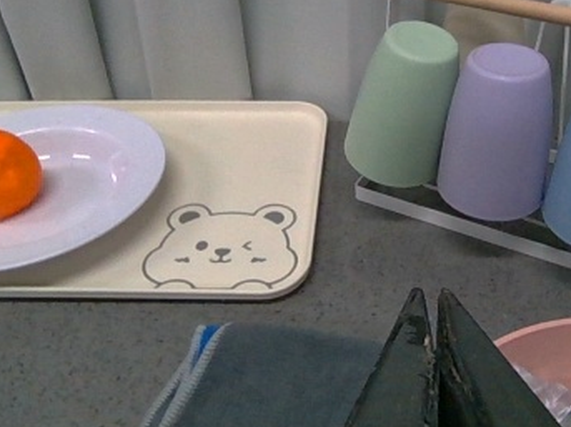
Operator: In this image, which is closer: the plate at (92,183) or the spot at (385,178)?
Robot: spot at (385,178)
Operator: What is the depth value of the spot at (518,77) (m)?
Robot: 0.387
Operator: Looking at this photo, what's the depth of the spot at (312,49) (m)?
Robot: 0.631
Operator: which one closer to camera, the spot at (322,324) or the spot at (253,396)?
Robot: spot at (253,396)
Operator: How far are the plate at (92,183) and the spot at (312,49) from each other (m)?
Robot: 0.236
